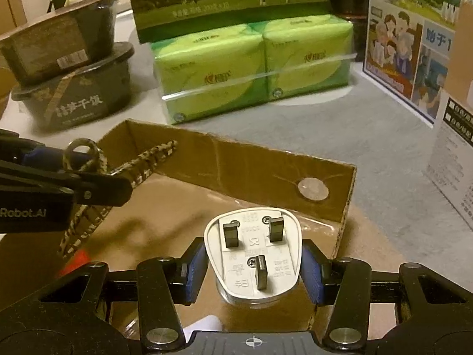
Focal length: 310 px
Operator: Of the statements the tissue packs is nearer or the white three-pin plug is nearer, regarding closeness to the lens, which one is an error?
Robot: The tissue packs is nearer
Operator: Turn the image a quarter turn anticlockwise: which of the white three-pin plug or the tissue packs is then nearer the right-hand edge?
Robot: The white three-pin plug
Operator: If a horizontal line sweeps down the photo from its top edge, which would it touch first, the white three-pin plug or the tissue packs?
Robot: The tissue packs
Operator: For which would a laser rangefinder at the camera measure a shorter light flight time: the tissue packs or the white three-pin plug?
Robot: The white three-pin plug
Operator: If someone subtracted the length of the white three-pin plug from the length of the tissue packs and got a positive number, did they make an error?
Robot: No
